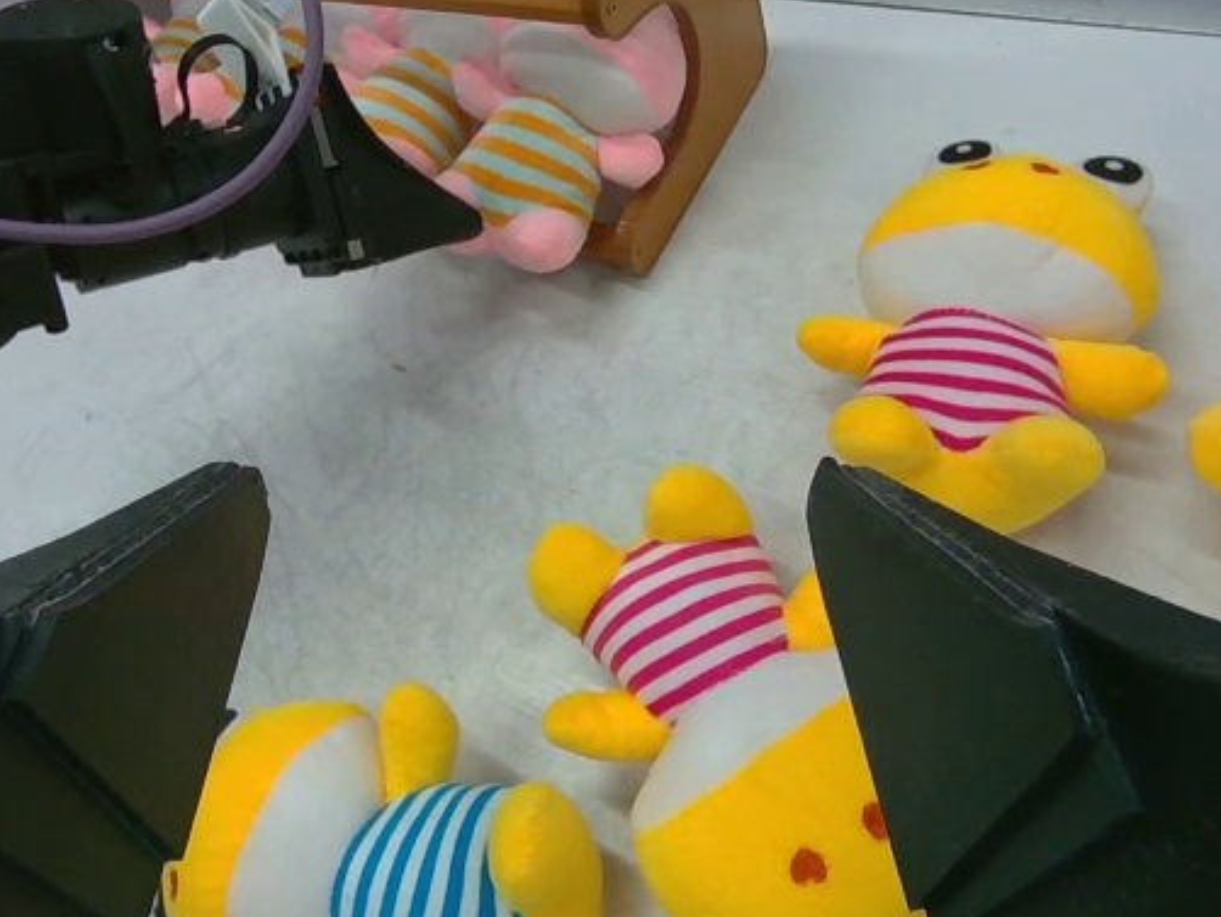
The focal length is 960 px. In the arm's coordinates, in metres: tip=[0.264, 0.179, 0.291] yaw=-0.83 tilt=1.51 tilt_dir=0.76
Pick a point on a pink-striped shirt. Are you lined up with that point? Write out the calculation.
Pink-striped shirt: at (971, 370)
Spot straight below the gripper: (751, 770)
Gap right in the image ≈ 0.104 m
Gap up in the image ≈ 0.145 m
Image right, in the arm's axes = (cos(yaw), sin(yaw)) = (cos(-0.83), sin(-0.83)) = (0.675, -0.738)
Image up, in the arm's axes = (-sin(yaw), cos(yaw)) = (0.738, 0.675)
Move = gap right × image right + gap up × image up = 0.104 × (0.675, -0.738) + 0.145 × (0.738, 0.675) = (0.177, 0.021) m
Goal = tip + move = (0.264, 0.179) + (0.177, 0.021) = (0.441, 0.200) m
Length of the move = √(0.177² + 0.021²) = 0.178 m
Lined up (within 0.02 m)? 0.178 ≥ 0.02, so no
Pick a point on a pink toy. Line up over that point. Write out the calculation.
Pink toy: at (572, 110)
Spot straight below the gripper: (751, 770)
Gap right in the image ≈ -0.054 m
Gap up in the image ≈ 0.349 m
Image right, in the arm's axes = (cos(yaw), sin(yaw)) = (cos(-0.83), sin(-0.83)) = (0.675, -0.738)
Image up, in the arm's axes = (-sin(yaw), cos(yaw)) = (0.738, 0.675)
Move = gap right × image right + gap up × image up = -0.054 × (0.675, -0.738) + 0.349 × (0.738, 0.675) = (0.221, 0.275) m
Goal = tip + move = (0.264, 0.179) + (0.221, 0.275) = (0.485, 0.454) m
Length of the move = √(0.221² + 0.275²) = 0.353 m
Lined up to begin with (within 0.02 m)? 0.353 ≥ 0.02, so no
